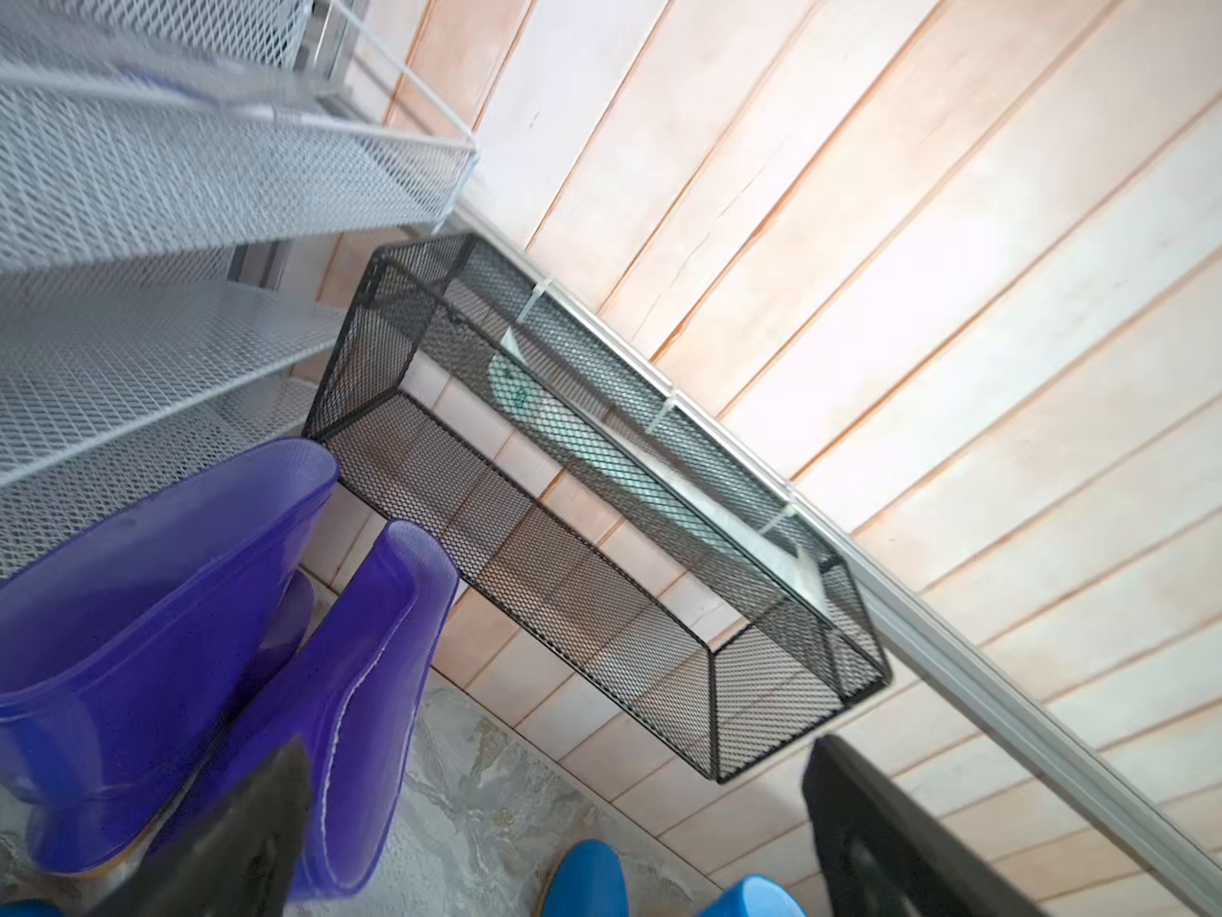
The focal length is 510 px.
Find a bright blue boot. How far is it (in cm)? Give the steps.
Pixel: (588, 886)
Edge pixels: (552, 878), (624, 878)
Span in pixels = 624 - 552 = 72 px
Physical span: about 6.4 cm
Distance = focal length * physical span / span in pixels = 510 * 6.4 / 72 = 45.3 cm
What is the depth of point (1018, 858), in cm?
47.9
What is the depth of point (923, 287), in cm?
32.0
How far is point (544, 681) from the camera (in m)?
0.538
